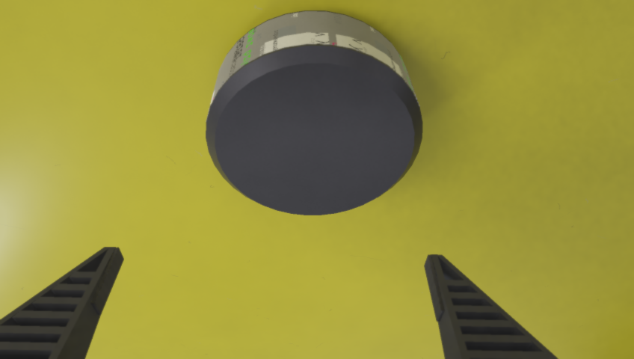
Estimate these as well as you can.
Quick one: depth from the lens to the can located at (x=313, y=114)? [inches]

6.0 inches

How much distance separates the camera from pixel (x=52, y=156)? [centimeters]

20.7 centimeters

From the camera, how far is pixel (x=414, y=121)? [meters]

0.156 meters

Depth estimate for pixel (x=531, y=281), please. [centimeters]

30.6 centimeters

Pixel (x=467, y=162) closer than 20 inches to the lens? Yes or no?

yes

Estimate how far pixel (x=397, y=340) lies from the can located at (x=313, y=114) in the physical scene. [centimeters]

28.3 centimeters

